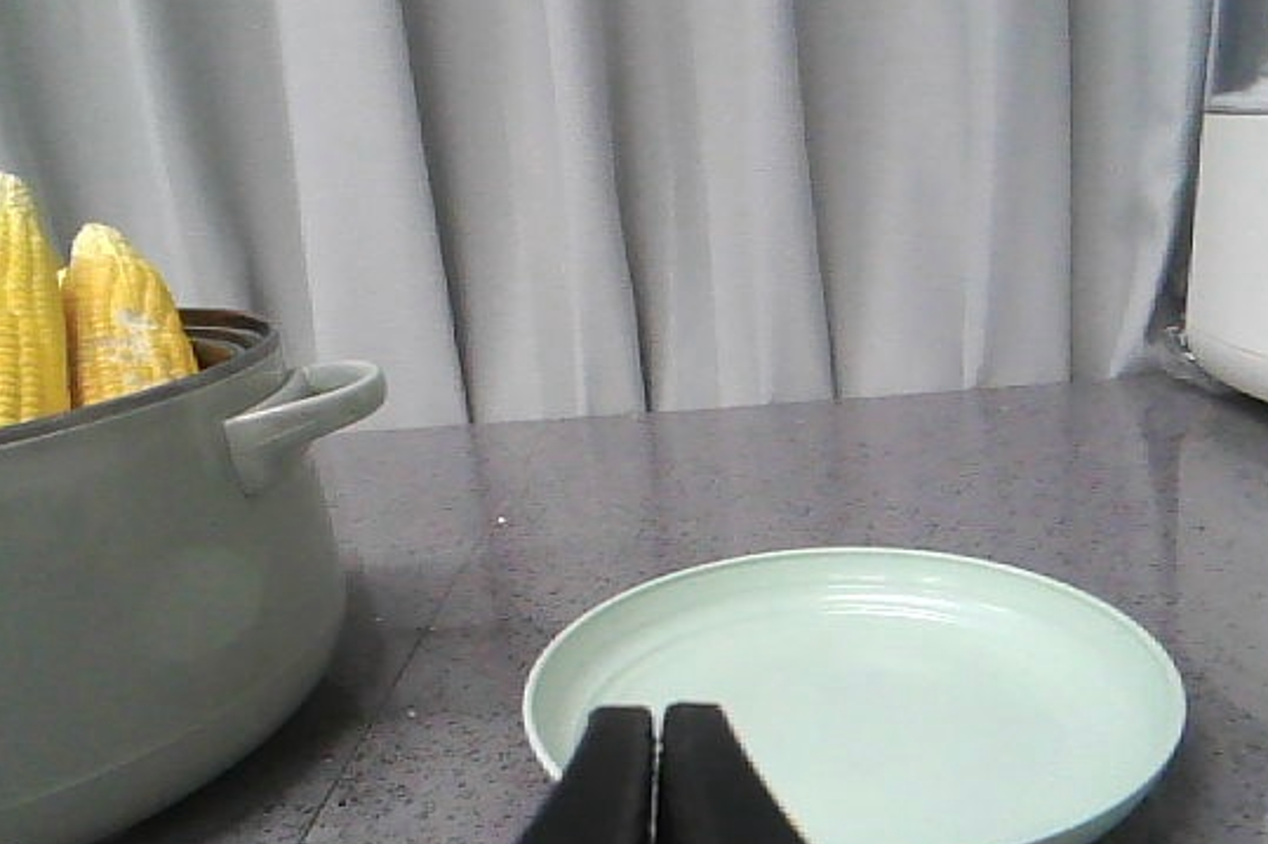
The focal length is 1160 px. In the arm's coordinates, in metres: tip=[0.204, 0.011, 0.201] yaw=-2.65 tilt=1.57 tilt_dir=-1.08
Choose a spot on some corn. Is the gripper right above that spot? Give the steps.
Corn: pixel (128, 337)
Spot straight below the gripper: below the image
Gap right in the image ≈ -0.189 m
Gap up in the image ≈ 0.317 m
Image right, in the arm's axes = (cos(yaw), sin(yaw)) = (cos(-2.65), sin(-2.65)) = (-0.882, -0.472)
Image up, in the arm's axes = (-sin(yaw), cos(yaw)) = (0.472, -0.882)
Move = gap right × image right + gap up × image up = -0.189 × (-0.882, -0.472) + 0.317 × (0.472, -0.882) = (0.316, -0.190) m
Target = tip + move = (0.204, 0.011) + (0.316, -0.190) = (0.520, -0.179) m
Distance to move = √(0.316² + (-0.190)²) = 0.369 m
Lined up (within 0.02 m)? 0.369 ≥ 0.02, so no
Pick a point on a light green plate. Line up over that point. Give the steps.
Light green plate: pixel (953, 718)
Spot straight below the gripper: below the image
Gap right in the image ≈ 0.090 m
Gap up in the image ≈ 0.221 m
Image right, in the arm's axes = (cos(yaw), sin(yaw)) = (cos(-2.65), sin(-2.65)) = (-0.882, -0.472)
Image up, in the arm's axes = (-sin(yaw), cos(yaw)) = (0.472, -0.882)
Move = gap right × image right + gap up × image up = 0.090 × (-0.882, -0.472) + 0.221 × (0.472, -0.882) = (0.025, -0.237) m
Target = tip + move = (0.204, 0.011) + (0.025, -0.237) = (0.229, -0.226) m
Distance to move = √(0.025² + (-0.237)²) = 0.238 m
Lined up to begin with (within 0.02 m)? 0.238 ≥ 0.02, so no
